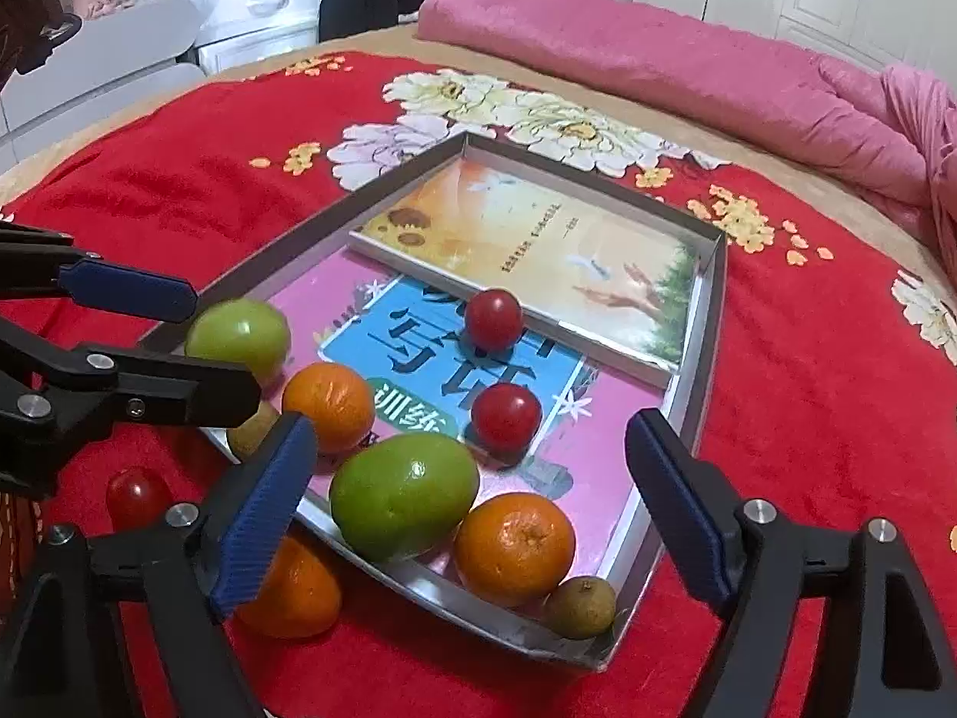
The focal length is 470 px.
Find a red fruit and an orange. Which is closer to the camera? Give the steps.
Red fruit: pixel (507, 415), depth ~ 18.5 cm
Orange: pixel (515, 546), depth ~ 13.2 cm
Comparison: 13.2 < 18.5
Answer: orange
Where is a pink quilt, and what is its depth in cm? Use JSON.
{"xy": [746, 98], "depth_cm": 55.2}
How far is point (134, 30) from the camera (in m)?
0.827
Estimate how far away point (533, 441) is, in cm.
20.0
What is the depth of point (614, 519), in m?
0.174
